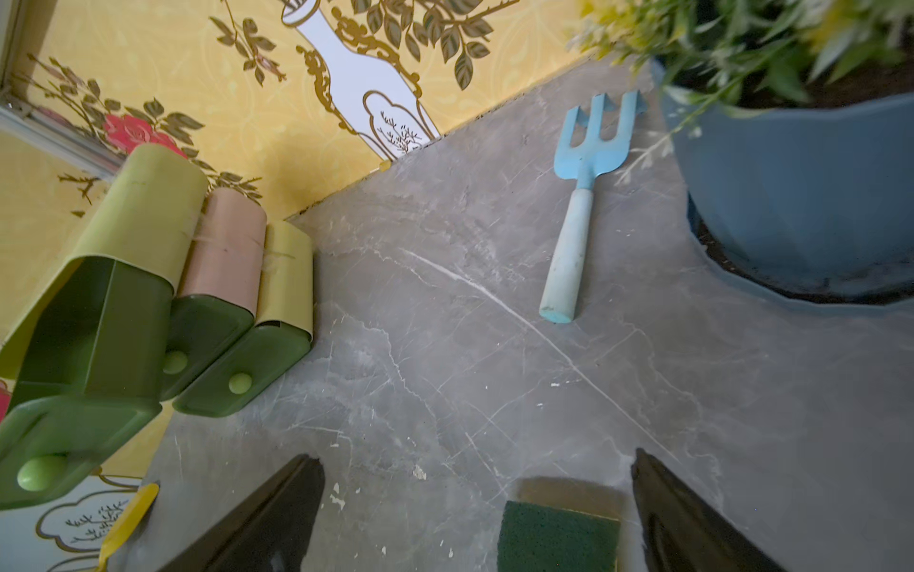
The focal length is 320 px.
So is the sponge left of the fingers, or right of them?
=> right
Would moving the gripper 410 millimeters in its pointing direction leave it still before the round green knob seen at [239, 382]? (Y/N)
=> N
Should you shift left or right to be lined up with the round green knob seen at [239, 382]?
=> left
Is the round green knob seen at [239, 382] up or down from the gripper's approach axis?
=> down
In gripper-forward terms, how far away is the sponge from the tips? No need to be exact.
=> 41 millimeters
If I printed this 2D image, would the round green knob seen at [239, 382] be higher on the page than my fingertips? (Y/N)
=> Y
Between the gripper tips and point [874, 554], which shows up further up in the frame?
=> the gripper tips
